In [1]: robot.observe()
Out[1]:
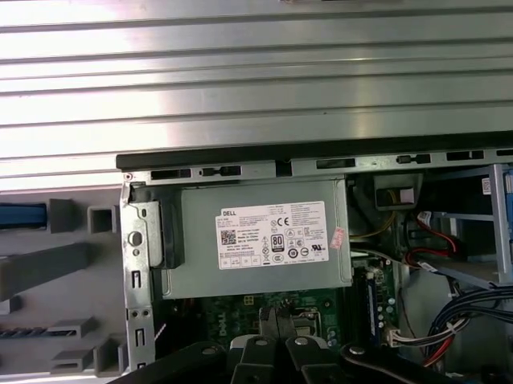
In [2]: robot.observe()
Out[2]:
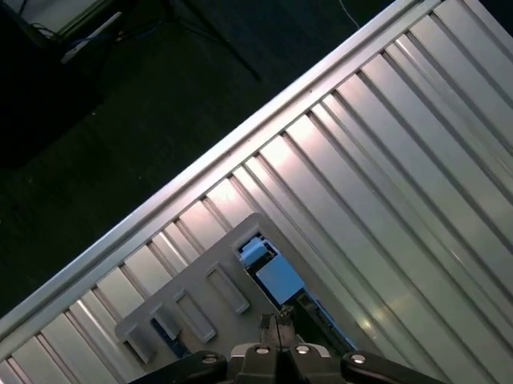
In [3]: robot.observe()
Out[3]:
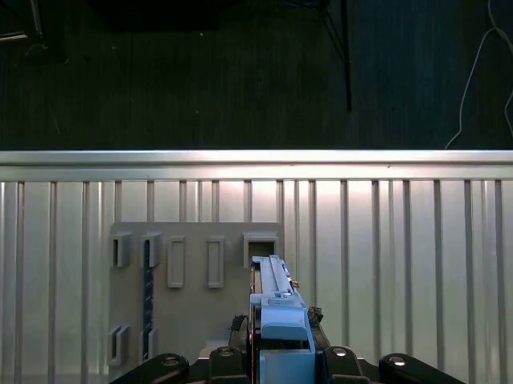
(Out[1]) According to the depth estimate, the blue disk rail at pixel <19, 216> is 29.8 cm from the camera.
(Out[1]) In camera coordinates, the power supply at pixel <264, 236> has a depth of 22.3 cm.
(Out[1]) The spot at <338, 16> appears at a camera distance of 39.2 cm.
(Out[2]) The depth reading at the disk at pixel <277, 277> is 20.3 cm.
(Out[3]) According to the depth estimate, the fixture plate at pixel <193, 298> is 37.4 cm from the camera.
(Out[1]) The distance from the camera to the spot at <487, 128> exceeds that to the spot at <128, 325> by 18.6 cm.
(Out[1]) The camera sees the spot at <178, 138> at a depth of 38.2 cm.
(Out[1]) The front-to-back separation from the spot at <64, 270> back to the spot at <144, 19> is 6.2 cm.
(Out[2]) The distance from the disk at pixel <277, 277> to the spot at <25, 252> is 129.4 cm.
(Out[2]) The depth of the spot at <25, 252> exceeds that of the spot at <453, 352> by 79.6 cm.
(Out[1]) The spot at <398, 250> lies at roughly 36.8 cm from the camera.
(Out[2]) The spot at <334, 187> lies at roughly 36.9 cm from the camera.
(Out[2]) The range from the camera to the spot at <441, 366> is 35.4 cm.
